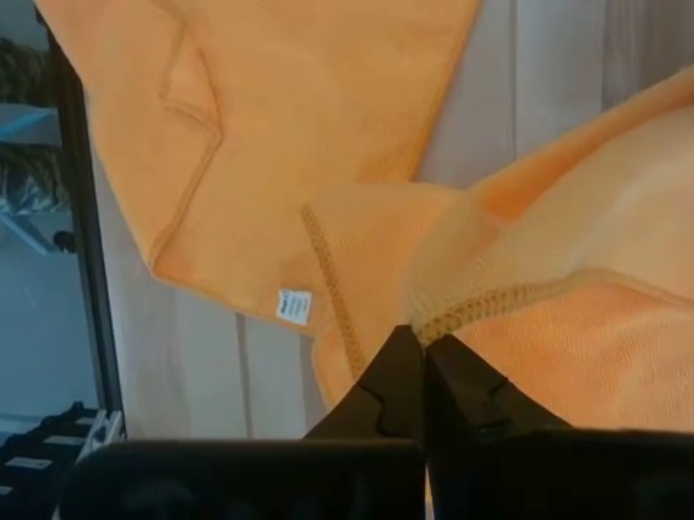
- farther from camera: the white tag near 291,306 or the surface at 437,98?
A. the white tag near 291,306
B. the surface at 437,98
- A. the white tag near 291,306
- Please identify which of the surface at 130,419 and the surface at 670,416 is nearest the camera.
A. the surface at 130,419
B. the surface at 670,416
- B. the surface at 670,416
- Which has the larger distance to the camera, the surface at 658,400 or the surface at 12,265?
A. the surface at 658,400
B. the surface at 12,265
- B. the surface at 12,265
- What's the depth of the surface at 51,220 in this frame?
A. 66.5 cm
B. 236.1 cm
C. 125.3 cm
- C. 125.3 cm
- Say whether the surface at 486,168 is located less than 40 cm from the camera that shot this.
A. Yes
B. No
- A. Yes
